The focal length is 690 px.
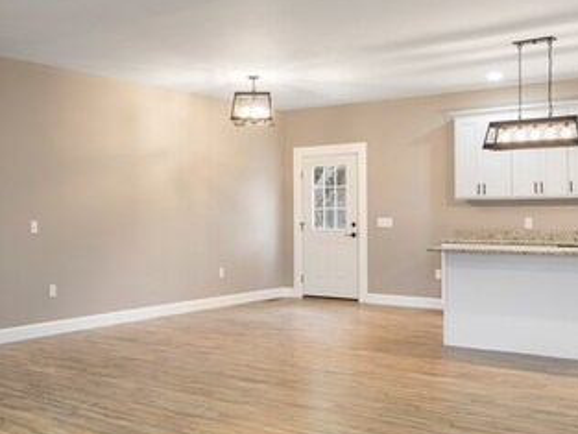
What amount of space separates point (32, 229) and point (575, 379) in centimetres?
490

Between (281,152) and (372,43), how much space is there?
4.06 meters

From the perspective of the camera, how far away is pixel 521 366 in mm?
5583

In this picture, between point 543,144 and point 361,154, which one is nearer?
point 543,144

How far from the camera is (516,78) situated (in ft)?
25.8

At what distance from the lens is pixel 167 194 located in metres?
8.14

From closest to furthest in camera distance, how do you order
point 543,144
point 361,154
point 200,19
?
point 200,19 → point 543,144 → point 361,154

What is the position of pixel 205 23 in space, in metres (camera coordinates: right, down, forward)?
(-0.67, -1.55, 5.44)

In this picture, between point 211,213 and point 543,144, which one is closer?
point 543,144

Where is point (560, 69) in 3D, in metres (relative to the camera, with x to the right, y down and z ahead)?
(2.82, -1.55, 7.40)

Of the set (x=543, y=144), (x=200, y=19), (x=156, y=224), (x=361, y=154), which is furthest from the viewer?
(x=361, y=154)

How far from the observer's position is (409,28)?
5.72 m

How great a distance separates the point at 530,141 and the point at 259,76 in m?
2.87

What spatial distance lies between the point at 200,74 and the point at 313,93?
1.79m

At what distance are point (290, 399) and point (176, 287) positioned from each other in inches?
159

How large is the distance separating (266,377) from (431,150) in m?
4.69

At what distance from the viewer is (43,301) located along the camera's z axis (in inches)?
262

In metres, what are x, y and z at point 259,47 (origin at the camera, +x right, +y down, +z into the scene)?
(-0.28, -1.55, 6.22)

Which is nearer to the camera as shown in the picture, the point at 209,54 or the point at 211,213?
the point at 209,54

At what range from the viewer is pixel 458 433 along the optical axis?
12.7ft

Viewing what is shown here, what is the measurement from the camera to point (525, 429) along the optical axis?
3982 millimetres

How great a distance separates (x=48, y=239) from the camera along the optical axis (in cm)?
671

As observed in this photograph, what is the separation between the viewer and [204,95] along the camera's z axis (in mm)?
8658
